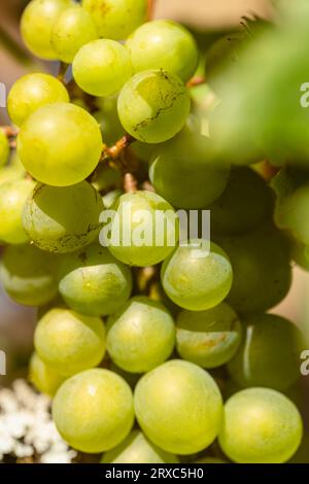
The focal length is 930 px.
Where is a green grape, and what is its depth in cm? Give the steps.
Pixel: (178, 407)
Edges: (157, 368), (202, 448)
Apparent size = sqrt((202 - 157)^2 + (448 - 368)^2) = 92 px
Real size ≈ 1.6 cm
Distance = focal length * real size / apparent size = 930 * 1.6 / 92 = 16.2 cm
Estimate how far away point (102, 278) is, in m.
0.162
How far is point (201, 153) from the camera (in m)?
0.160
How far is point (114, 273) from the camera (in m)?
0.163
